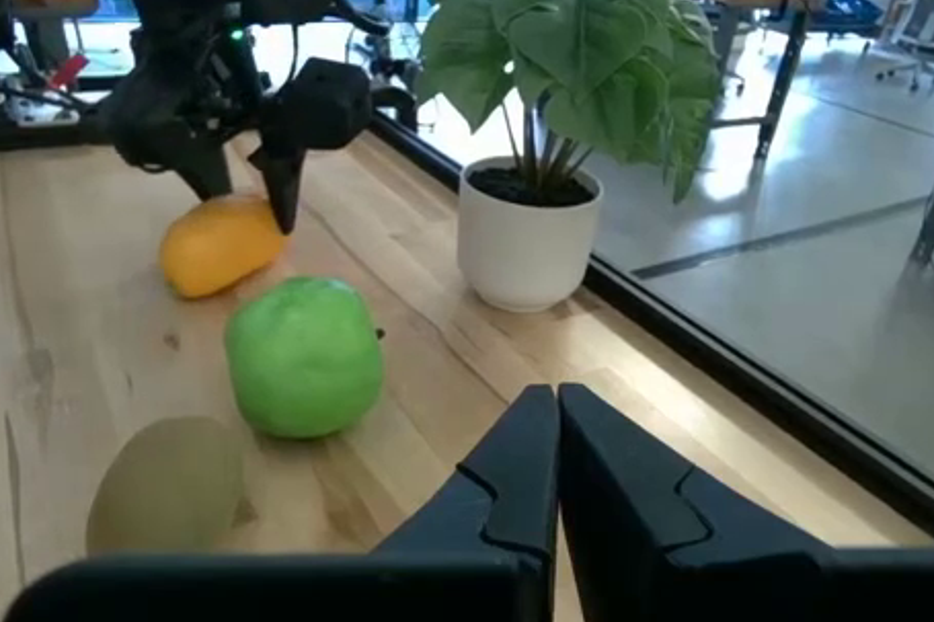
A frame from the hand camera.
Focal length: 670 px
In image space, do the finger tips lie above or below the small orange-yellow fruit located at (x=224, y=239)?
Below
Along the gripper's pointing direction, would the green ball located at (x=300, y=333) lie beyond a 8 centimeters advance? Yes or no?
Yes
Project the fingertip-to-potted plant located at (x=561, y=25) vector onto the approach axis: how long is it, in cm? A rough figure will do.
25 centimeters
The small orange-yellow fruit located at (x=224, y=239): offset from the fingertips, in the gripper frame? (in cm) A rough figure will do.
19 centimeters to the left, 5 centimeters down, 32 centimeters forward
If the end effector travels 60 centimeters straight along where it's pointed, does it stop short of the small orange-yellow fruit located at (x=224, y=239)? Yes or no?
No
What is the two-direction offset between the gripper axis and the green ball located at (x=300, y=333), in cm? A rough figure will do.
10 centimeters to the left, 6 centimeters down
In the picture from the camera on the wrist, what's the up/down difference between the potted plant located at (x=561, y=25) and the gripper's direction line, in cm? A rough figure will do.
7 centimeters up
